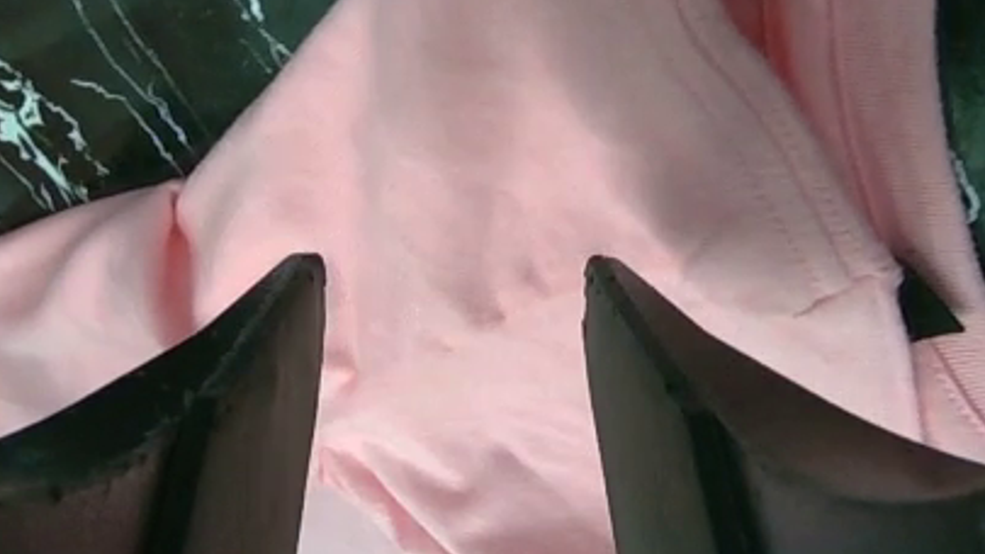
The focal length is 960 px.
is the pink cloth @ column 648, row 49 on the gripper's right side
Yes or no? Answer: yes
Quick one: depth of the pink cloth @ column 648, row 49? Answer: Its depth is about 0.136 metres.
